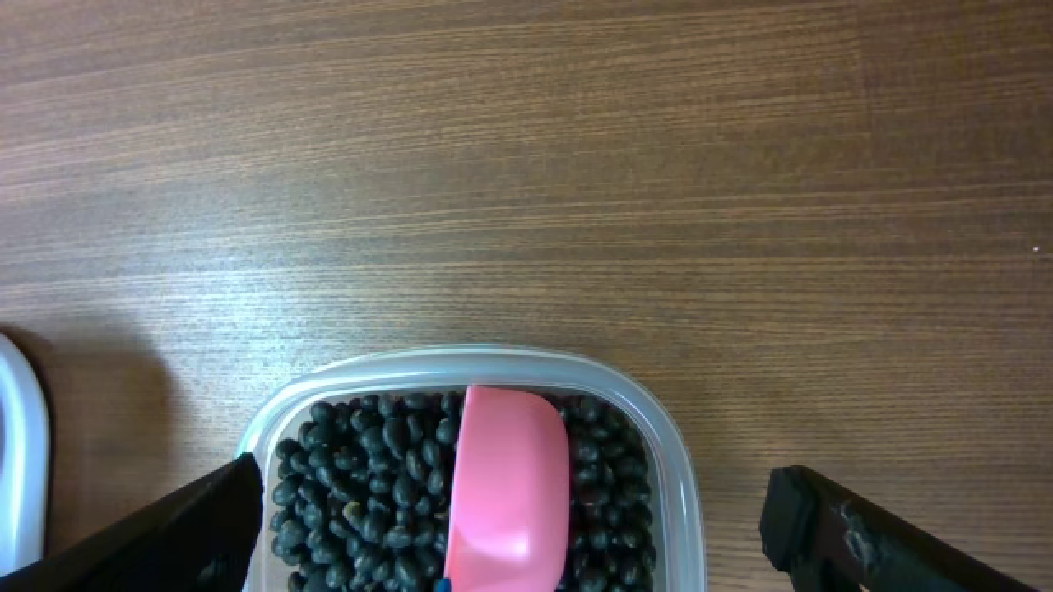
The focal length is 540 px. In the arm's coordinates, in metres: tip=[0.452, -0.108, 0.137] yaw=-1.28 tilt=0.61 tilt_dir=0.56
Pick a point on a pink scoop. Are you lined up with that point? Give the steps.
Pink scoop: pixel (510, 504)
Spot straight below the gripper: (563, 442)
Error right in the image ≈ -0.014 m
Error up in the image ≈ -0.017 m
Image right, in the arm's axes = (cos(yaw), sin(yaw)) = (cos(-1.28), sin(-1.28)) = (0.287, -0.958)
Image up, in the arm's axes = (-sin(yaw), cos(yaw)) = (0.958, 0.287)
Move = error right * image right + error up * image up = -0.014 * (0.287, -0.958) + (-0.017) * (0.958, 0.287) = (-0.020, 0.009) m
Goal = tip + move = (0.452, -0.108) + (-0.020, 0.009) = (0.432, -0.099) m
Distance to move = sqrt((-0.020)^2 + 0.009^2) = 0.022 m
Lined up (within 0.02 m)? 0.022 >= 0.02, so no
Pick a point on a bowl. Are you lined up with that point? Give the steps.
Bowl: pixel (448, 367)
Spot straight below the gripper: (563, 442)
Error right in the image ≈ -0.039 m
Error up in the image ≈ 0.022 m
Image right, in the arm's axes = (cos(yaw), sin(yaw)) = (cos(-1.28), sin(-1.28)) = (0.287, -0.958)
Image up, in the arm's axes = (-sin(yaw), cos(yaw)) = (0.958, 0.287)
Move = error right * image right + error up * image up = -0.039 * (0.287, -0.958) + 0.022 * (0.958, 0.287) = (0.010, 0.044) m
Goal = tip + move = (0.452, -0.108) + (0.010, 0.044) = (0.462, -0.064) m
Distance to move = sqrt(0.010^2 + 0.044^2) = 0.045 m
Lined up (within 0.02 m)? 0.045 >= 0.02, so no
